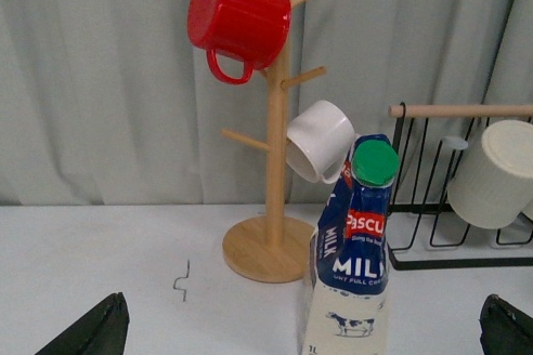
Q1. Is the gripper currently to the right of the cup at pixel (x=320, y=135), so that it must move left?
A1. no

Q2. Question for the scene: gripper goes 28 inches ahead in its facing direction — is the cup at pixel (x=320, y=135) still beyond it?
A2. no

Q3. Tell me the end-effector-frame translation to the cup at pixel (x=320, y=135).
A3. right: 2.3 inches, down: 3.7 inches, forward: 14.0 inches

